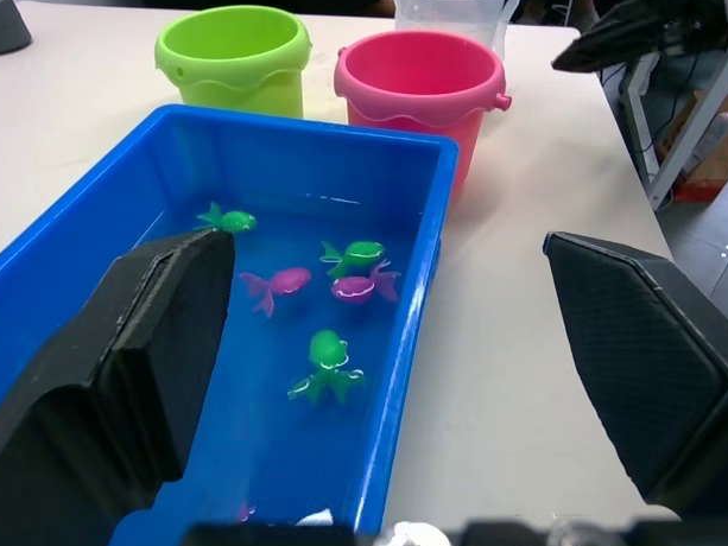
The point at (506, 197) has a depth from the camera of 0.377 meters.
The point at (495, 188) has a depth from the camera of 0.386 meters.
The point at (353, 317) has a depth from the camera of 0.265 meters.
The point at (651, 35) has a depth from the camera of 0.330 meters.
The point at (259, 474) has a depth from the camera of 0.208 meters.
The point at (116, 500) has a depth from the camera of 0.063 meters.
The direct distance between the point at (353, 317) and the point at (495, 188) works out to 0.193 meters.
